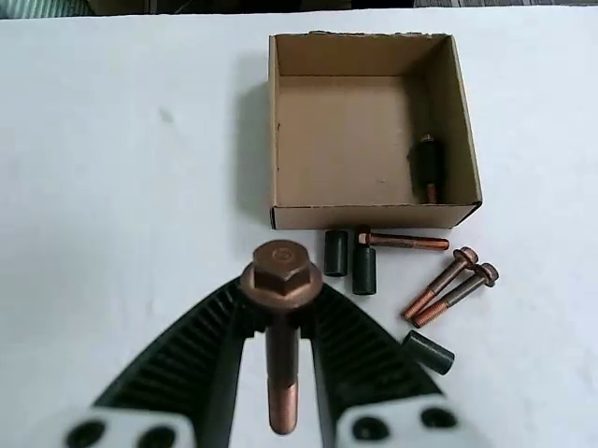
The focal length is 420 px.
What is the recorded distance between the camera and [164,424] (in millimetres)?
73

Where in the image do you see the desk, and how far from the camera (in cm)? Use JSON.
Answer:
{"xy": [112, 186], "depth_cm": 36.2}

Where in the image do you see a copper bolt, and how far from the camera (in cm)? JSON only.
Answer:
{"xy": [282, 373], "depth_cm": 13.5}

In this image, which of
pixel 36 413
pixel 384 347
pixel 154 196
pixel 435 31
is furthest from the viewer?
pixel 435 31

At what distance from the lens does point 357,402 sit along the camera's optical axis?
0.266 ft

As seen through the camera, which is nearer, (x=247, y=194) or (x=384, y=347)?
(x=384, y=347)

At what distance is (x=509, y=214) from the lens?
35.6 centimetres

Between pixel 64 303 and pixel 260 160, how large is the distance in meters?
0.193

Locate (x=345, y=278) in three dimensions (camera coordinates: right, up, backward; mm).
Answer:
(37, -44, -334)

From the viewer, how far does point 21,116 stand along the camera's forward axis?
38.7 centimetres

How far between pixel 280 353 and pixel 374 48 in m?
0.314

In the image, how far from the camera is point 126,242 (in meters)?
0.344

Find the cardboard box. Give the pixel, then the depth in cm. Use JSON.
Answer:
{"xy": [365, 217], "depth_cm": 33.2}

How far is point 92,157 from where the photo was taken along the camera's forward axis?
1.221 feet

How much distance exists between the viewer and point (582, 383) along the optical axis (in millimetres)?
309

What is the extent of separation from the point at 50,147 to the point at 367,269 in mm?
296

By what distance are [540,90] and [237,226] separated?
1.027 feet

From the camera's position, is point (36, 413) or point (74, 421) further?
point (36, 413)

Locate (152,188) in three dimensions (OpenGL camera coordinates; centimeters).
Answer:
(-12.5, 3.0, -36.2)

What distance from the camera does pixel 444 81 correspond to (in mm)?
367
